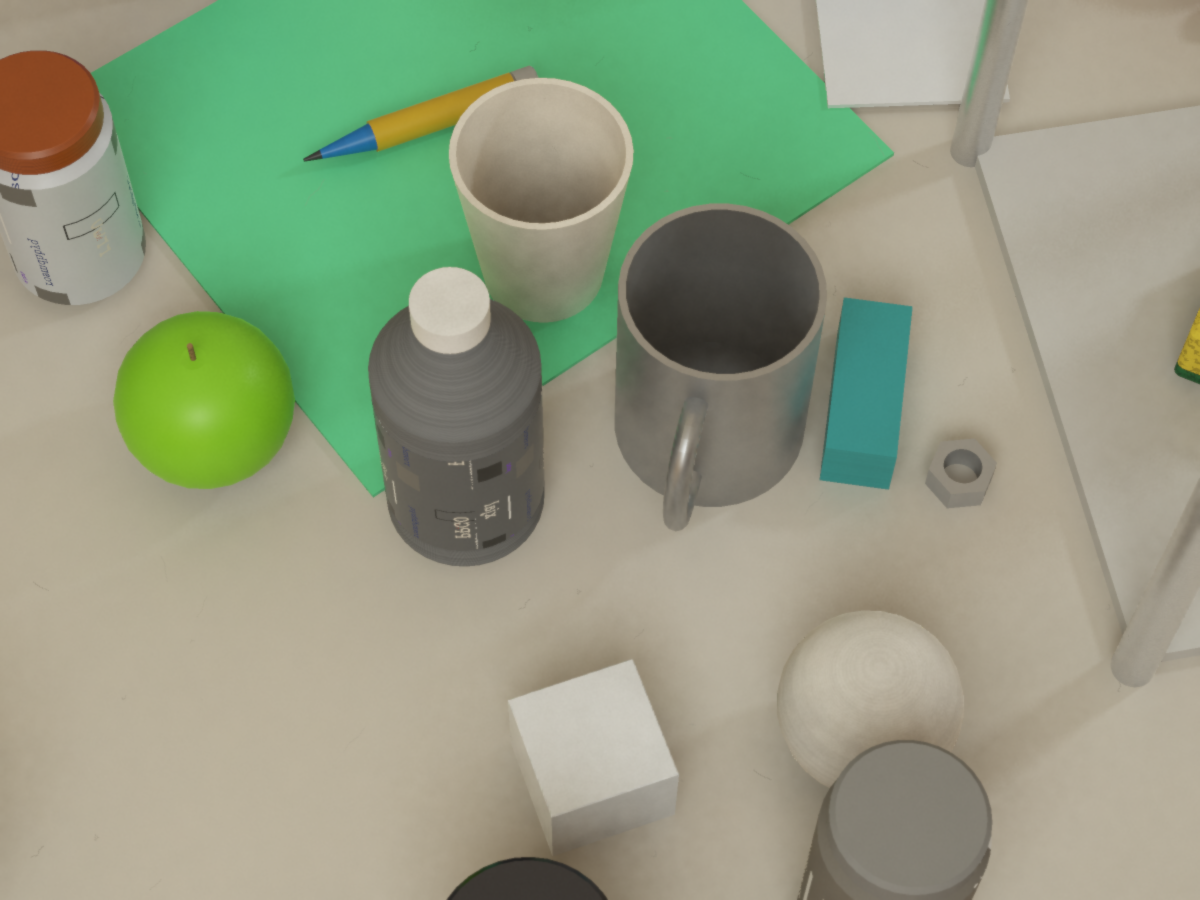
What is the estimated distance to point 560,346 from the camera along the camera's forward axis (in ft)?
3.540

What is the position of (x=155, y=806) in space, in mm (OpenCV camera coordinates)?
(-179, 143, 978)

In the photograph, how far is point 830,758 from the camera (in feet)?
3.071

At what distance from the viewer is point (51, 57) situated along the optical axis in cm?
101.1

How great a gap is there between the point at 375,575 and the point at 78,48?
316 mm

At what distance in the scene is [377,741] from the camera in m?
0.992

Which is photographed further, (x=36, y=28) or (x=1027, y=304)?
(x=36, y=28)

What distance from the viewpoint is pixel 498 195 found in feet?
3.537

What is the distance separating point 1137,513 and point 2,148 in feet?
1.629

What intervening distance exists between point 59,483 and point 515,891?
1.036 ft

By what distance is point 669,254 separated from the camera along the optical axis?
1.006 metres

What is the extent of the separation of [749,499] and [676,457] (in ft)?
0.321

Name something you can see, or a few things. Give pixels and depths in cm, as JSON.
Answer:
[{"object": "cup", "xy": [542, 178], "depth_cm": 108.2}, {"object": "jar", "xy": [64, 182], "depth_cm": 100.5}]

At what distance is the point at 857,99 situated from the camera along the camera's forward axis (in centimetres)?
114.1

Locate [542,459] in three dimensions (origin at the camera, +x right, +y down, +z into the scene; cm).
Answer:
(-2.4, 0.4, 100.3)

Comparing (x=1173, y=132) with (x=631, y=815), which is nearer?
(x=631, y=815)

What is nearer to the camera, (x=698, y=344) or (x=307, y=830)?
(x=307, y=830)

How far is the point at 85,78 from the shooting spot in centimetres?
100.6
